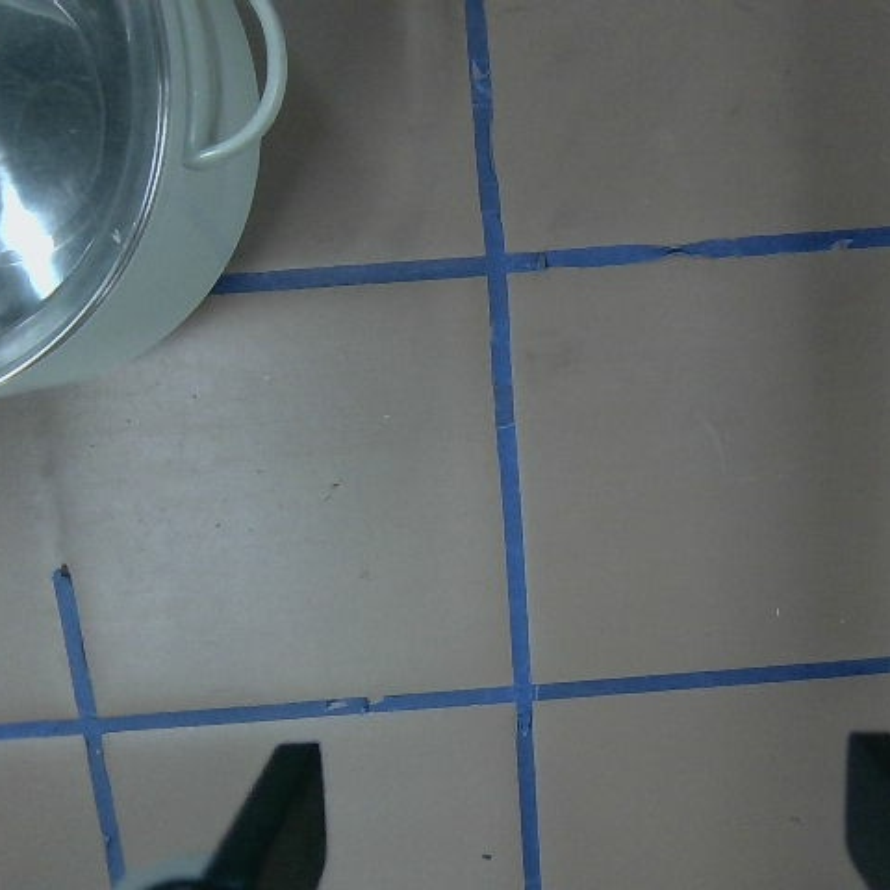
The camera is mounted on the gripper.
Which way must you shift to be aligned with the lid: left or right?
Left
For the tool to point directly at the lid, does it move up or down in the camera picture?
Up
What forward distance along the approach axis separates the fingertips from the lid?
~23.6 cm
